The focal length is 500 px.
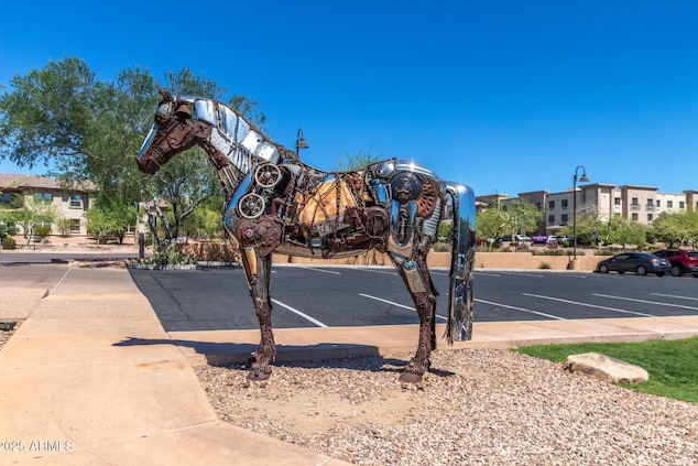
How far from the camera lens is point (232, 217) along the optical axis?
16.9 feet

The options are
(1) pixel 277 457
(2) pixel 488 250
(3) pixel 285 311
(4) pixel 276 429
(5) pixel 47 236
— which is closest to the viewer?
(1) pixel 277 457

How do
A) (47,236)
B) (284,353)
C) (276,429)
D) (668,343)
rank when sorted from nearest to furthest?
(276,429) < (284,353) < (668,343) < (47,236)

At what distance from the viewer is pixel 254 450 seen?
3.38 metres

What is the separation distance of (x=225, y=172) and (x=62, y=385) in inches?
99.7

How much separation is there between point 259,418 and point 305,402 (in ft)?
1.92

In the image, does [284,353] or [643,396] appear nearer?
[643,396]

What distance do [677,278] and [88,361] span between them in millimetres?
30918

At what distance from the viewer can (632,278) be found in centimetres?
2679

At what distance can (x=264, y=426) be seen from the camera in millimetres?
3902

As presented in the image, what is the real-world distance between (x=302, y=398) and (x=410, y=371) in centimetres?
118

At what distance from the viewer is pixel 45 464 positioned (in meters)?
3.02

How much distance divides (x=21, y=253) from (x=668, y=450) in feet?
128

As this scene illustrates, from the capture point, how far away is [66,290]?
1271cm

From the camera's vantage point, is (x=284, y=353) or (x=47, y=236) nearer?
(x=284, y=353)

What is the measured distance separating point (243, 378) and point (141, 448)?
1.93 metres

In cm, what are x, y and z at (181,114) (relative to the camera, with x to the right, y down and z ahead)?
(-173, -123, 517)

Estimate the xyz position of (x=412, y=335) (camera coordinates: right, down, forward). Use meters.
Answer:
(0.99, 1.60, 7.82)

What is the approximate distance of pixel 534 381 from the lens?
5.61 meters

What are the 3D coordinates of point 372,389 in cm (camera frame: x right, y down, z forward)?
(24, 158, 507)

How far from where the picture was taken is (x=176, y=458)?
10.4ft

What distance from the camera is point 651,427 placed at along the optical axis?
425 cm

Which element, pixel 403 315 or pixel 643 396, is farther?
pixel 403 315
